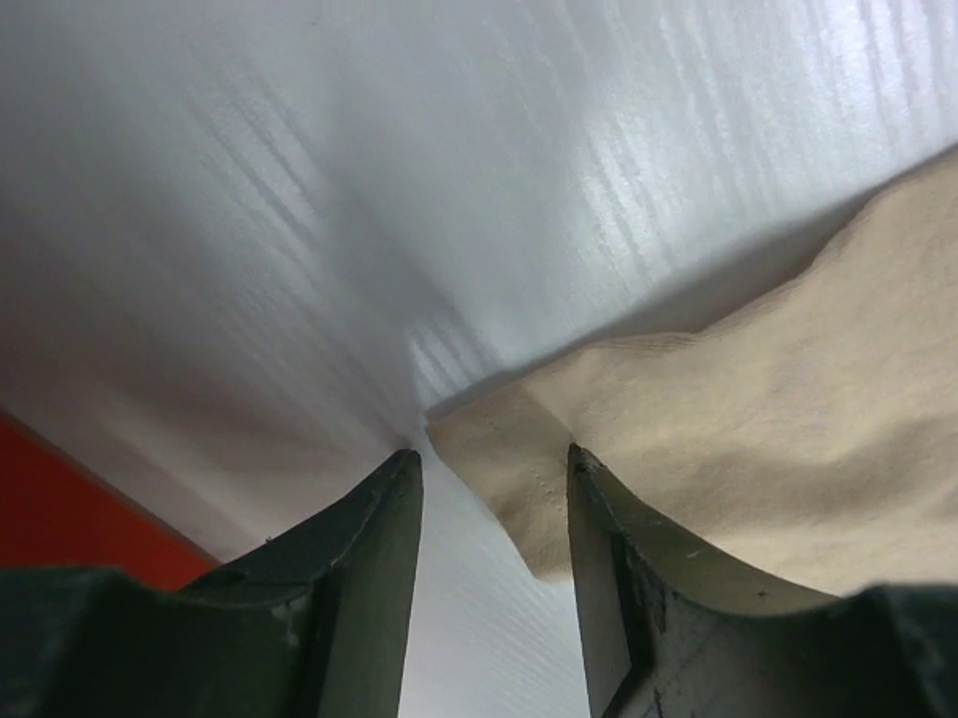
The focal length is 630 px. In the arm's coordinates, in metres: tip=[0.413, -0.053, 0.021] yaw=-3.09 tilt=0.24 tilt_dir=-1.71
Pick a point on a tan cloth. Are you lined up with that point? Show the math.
Tan cloth: pixel (811, 432)
Going straight down, the gripper lands at: (491, 457)
Gap right in the image ~ 0.079 m
Gap up in the image ~ 0.003 m
Image right, in the arm's axes = (cos(yaw), sin(yaw)) = (cos(-3.09), sin(-3.09)) = (-0.999, -0.052)
Image up, in the arm's axes = (-sin(yaw), cos(yaw)) = (0.052, -0.999)
Move = gap right * image right + gap up * image up = 0.079 * (-0.999, -0.052) + 0.003 * (0.052, -0.999) = (-0.079, -0.007) m
Goal = tip + move = (0.413, -0.053) + (-0.079, -0.007) = (0.334, -0.060) m
Distance to move = sqrt((-0.079)**2 + (-0.007)**2) = 0.079 m
Lined up (within 0.02 m)? 0.079 >= 0.02, so no
